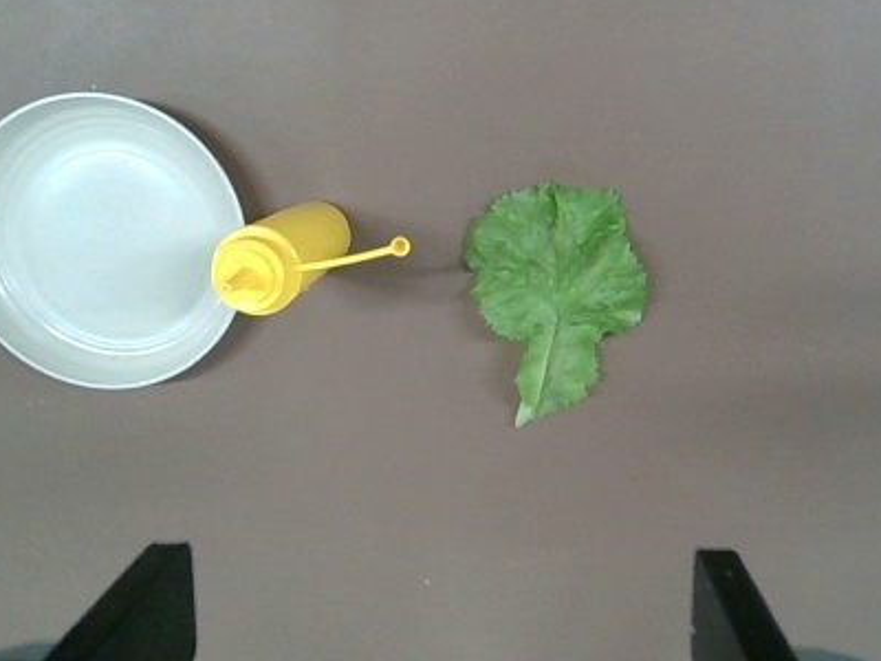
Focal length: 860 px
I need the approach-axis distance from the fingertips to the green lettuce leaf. around 16.1 in
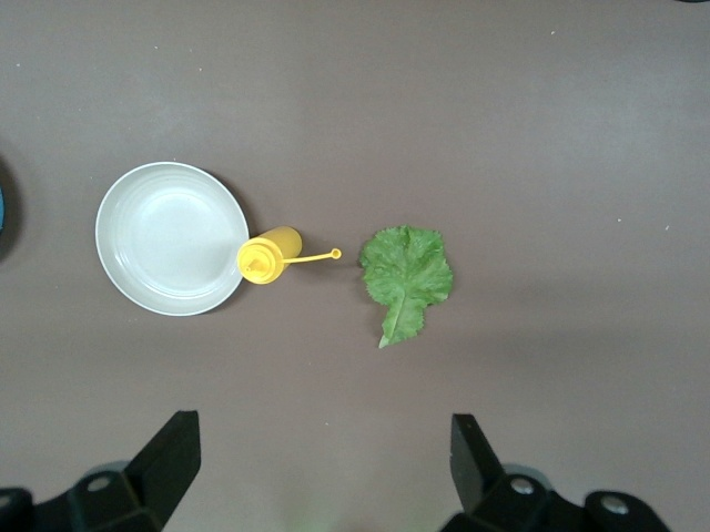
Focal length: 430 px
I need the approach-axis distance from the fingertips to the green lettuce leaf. around 15.7 in
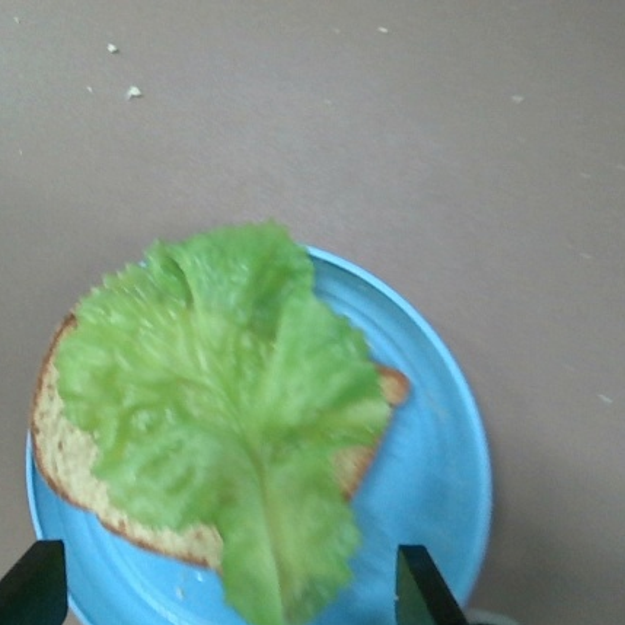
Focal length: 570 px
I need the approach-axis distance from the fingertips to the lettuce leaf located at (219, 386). around 2.0 in
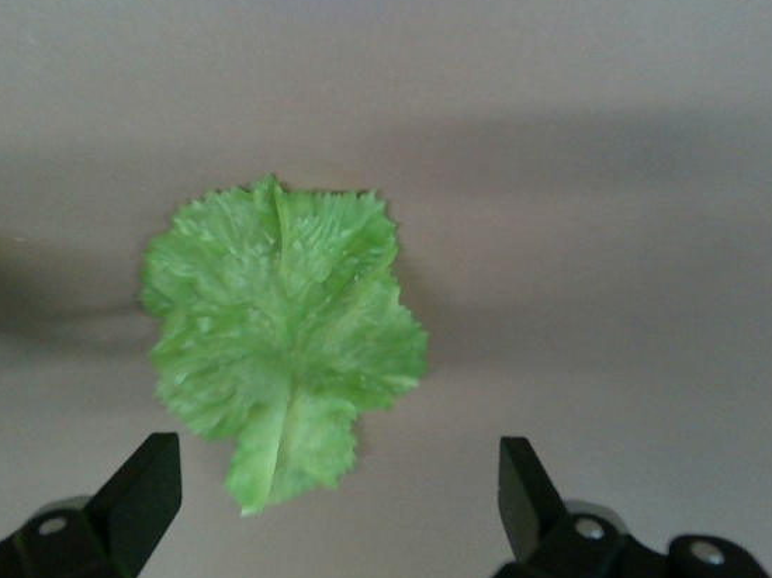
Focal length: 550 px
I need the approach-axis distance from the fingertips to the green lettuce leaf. around 2.7 in
